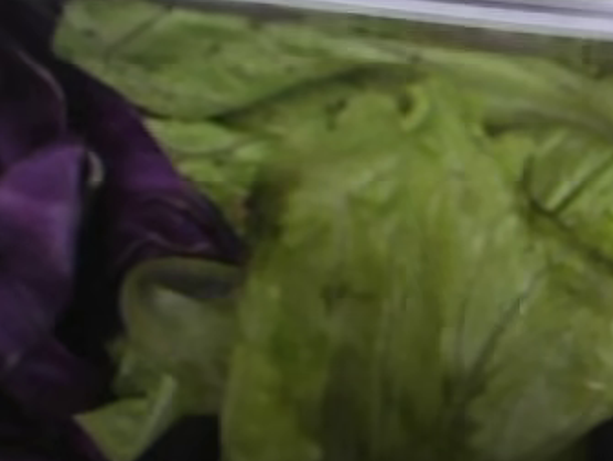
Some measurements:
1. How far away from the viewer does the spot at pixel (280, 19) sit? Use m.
approximately 0.118 m
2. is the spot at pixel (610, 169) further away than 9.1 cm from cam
yes
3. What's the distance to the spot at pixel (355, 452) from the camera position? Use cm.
approximately 10.6 cm
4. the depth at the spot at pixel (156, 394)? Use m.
approximately 0.133 m
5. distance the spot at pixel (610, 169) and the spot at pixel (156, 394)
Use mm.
approximately 73 mm
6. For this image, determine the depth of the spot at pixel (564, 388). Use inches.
approximately 4.0 in
